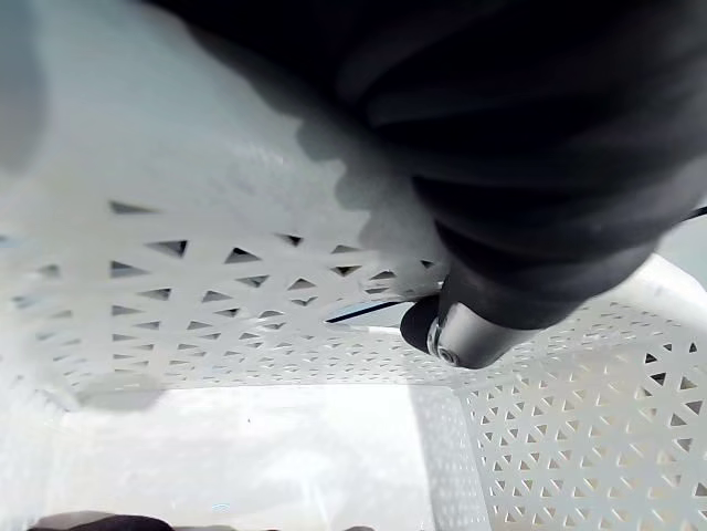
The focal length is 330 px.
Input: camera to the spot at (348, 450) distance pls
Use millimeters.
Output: ~248mm
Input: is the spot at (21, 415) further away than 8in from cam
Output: nope
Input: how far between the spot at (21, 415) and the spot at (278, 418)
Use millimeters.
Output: ~133mm
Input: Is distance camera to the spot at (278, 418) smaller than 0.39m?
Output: yep
